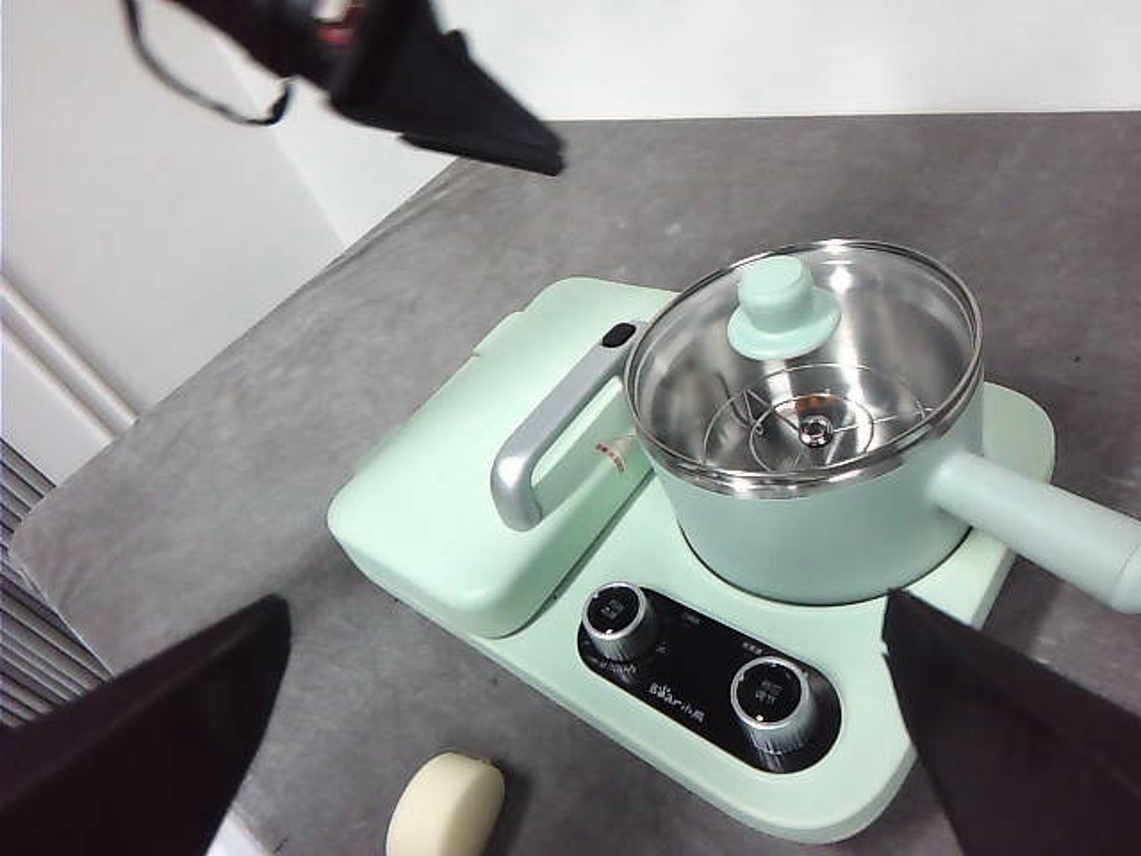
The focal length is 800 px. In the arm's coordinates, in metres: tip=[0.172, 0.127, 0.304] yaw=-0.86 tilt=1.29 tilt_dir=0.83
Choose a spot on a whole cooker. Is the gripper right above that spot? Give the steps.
Whole cooker: pixel (533, 534)
Spot straight below the gripper: below the image
Offset right in the image ~ -0.102 m
Offset up in the image ~ 0.214 m
Image right, in the arm's axes = (cos(yaw), sin(yaw)) = (cos(-0.86), sin(-0.86)) = (0.652, -0.758)
Image up, in the arm's axes = (-sin(yaw), cos(yaw)) = (0.758, 0.652)
Move = offset right * image right + offset up * image up = -0.102 * (0.652, -0.758) + 0.214 * (0.758, 0.652) = (0.096, 0.217) m
New position = tip + move = (0.172, 0.127) + (0.096, 0.217) = (0.268, 0.344) m
Distance to move = sqrt(0.096**2 + 0.217**2) = 0.237 m
Lined up (within 0.02 m)? 0.237 >= 0.02, so no
